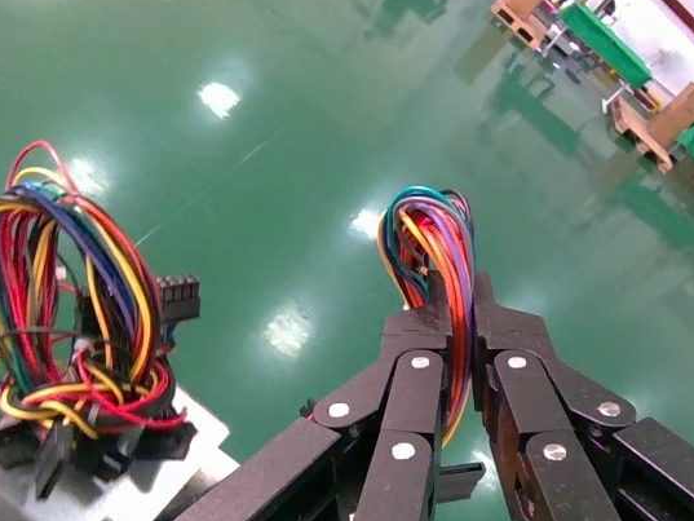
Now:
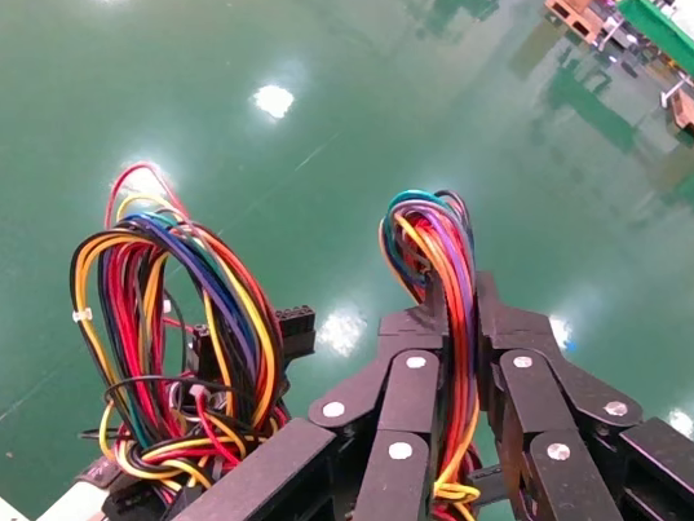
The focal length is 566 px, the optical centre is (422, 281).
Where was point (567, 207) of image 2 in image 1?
[511, 208]
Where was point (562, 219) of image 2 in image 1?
[506, 219]
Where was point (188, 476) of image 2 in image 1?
[62, 416]
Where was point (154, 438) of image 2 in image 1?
[34, 383]
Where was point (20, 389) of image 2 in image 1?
out of view
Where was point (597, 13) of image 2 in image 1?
[541, 20]
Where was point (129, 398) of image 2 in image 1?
[13, 349]
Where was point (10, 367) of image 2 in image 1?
out of view
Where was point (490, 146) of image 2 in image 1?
[435, 148]
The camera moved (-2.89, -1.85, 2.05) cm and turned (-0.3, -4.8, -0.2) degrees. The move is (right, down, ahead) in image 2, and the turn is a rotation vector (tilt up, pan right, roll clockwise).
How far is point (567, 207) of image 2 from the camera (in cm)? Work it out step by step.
In image 1: (511, 208)
Lens distortion: small
Corrected for the turn = (511, 208) rotated by (0.3, 4.8, 0.2) degrees = (561, 204)
Parallax in x = 561 − 567 = -6 px, too small to triangulate
Depth ≈ 268.5 cm
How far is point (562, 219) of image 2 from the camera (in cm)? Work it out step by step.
In image 1: (506, 219)
Lens distortion: small
Corrected for the turn = (506, 219) rotated by (0.3, 4.8, 0.2) degrees = (555, 215)
Parallax in x = 555 − 562 = -7 px, too small to triangulate
Depth ≈ 258.4 cm
